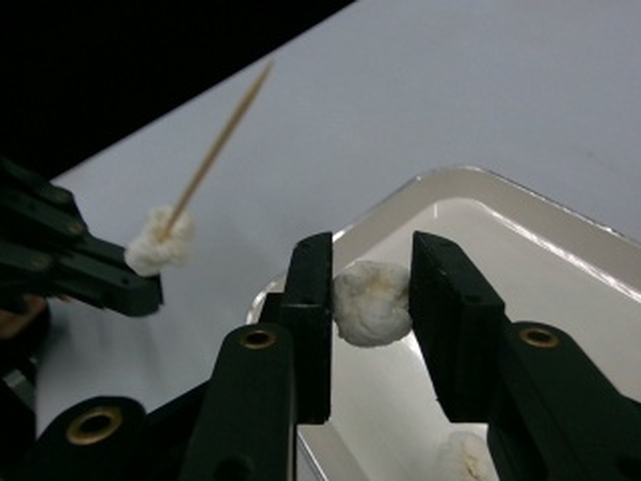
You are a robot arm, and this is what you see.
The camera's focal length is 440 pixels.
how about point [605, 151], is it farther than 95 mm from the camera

yes

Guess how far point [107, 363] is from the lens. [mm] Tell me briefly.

I'd say 248 mm.

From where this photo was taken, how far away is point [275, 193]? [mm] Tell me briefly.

It's 305 mm away.

